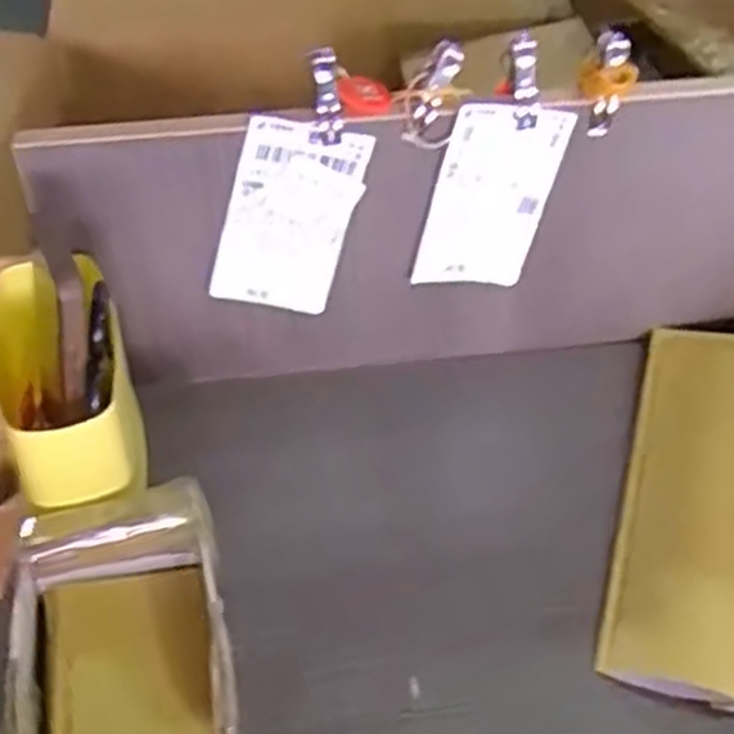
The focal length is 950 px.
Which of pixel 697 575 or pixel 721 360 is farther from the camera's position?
pixel 721 360

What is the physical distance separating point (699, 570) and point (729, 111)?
0.275 metres

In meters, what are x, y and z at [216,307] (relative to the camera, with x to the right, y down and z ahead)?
(-0.099, -0.039, 0.620)

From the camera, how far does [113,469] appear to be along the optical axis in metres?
0.515

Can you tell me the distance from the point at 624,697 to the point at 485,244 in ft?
0.935

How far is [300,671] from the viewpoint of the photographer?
511mm

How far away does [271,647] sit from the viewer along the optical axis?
517 millimetres

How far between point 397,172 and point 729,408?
0.884 feet

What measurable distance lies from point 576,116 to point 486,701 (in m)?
0.337

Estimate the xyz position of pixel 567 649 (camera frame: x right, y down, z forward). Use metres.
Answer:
(0.109, 0.154, 0.529)

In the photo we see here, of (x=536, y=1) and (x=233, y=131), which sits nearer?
(x=233, y=131)

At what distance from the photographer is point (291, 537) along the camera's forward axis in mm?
573

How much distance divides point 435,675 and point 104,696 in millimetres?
173

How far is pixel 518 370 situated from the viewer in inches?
26.96

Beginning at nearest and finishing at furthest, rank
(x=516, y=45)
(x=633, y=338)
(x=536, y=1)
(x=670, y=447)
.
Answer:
1. (x=516, y=45)
2. (x=670, y=447)
3. (x=633, y=338)
4. (x=536, y=1)

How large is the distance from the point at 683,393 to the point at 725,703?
217 millimetres

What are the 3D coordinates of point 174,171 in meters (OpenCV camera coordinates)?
(-0.115, -0.116, 0.554)

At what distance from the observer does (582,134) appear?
1.888 ft

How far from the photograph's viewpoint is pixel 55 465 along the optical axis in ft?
1.625

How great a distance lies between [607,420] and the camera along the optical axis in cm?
64.2

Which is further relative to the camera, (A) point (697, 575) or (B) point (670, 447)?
(B) point (670, 447)

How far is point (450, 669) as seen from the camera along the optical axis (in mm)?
522

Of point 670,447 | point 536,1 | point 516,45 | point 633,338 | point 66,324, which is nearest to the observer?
point 66,324
